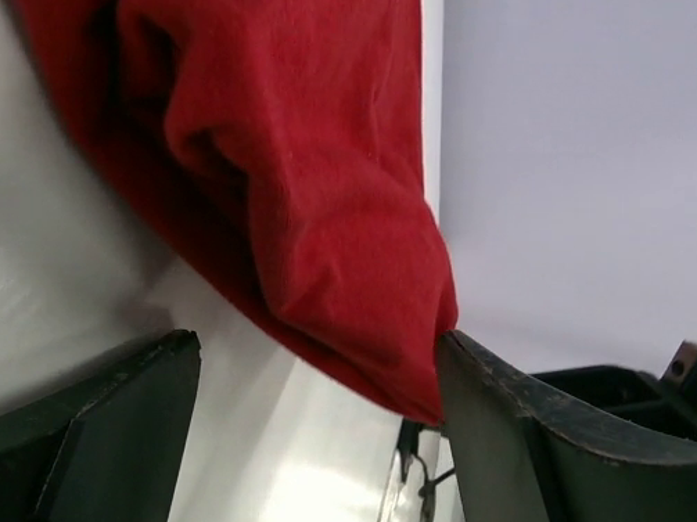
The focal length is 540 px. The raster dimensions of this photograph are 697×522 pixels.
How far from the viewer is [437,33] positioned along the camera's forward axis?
24.62 inches

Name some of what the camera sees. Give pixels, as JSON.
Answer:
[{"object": "red cloth", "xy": [290, 139]}]

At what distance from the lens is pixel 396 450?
62.2 cm

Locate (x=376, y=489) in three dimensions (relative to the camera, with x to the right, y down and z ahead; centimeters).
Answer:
(2.6, 21.9, 51.6)

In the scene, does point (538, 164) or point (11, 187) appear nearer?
point (11, 187)

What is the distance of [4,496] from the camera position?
0.062 metres

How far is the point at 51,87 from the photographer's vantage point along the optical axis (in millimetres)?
97

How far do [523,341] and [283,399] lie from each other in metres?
0.807

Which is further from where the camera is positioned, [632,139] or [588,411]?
[632,139]

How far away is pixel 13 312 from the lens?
9.5 centimetres

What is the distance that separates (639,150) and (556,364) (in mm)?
403

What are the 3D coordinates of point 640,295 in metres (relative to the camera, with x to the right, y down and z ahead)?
(0.454, 0.054, 0.849)

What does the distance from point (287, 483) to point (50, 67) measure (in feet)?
0.713

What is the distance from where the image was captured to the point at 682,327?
33.77 inches

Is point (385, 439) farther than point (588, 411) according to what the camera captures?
Yes

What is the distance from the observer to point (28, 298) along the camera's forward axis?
0.098 m

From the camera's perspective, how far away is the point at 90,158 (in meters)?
0.108

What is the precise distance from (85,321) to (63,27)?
0.191 ft
